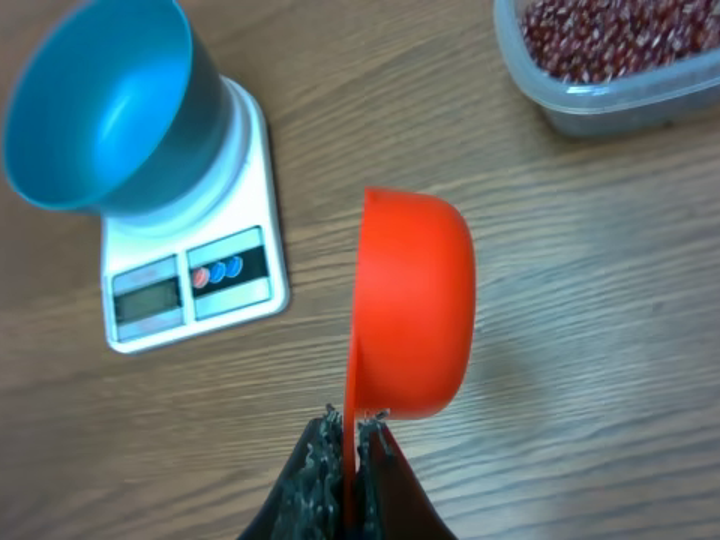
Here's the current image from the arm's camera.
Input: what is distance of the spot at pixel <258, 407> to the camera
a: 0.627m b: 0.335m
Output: b: 0.335m
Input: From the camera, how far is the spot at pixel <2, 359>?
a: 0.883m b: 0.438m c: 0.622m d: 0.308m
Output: b: 0.438m
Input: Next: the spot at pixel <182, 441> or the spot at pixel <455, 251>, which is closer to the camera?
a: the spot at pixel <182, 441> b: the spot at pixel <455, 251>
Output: b: the spot at pixel <455, 251>
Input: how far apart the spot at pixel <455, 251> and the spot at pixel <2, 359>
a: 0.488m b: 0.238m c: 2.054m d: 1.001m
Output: a: 0.488m
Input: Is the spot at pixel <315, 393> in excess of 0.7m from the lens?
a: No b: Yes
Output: a: No
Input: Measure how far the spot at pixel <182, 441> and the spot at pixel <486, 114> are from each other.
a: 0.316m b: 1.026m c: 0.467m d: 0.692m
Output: a: 0.316m
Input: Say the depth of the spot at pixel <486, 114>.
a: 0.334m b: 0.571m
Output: a: 0.334m
